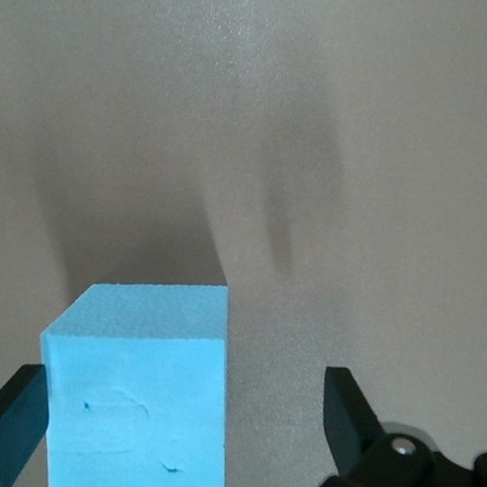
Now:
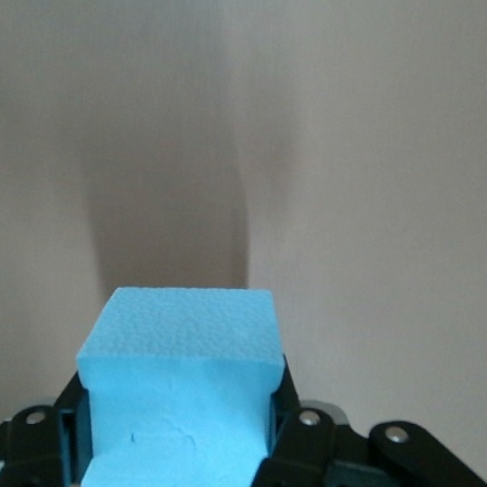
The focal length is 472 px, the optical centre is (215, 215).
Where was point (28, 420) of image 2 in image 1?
on the gripper
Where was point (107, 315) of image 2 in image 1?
moved
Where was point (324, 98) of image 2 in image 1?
hidden
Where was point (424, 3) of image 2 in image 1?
[424, 398]
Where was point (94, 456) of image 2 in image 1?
moved
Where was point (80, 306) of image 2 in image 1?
out of view
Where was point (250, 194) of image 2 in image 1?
out of view
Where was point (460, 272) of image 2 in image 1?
out of view
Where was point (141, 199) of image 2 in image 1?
out of view
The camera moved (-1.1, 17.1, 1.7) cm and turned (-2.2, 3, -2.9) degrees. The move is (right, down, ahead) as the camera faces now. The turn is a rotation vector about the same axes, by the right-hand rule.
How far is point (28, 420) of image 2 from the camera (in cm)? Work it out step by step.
In image 1: it moves with the camera, so can't triangulate
Estimated depth ≈ 11.4 cm
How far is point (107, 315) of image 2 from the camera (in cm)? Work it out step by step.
In image 1: it moved, so can't triangulate
Estimated depth ≈ 14.7 cm
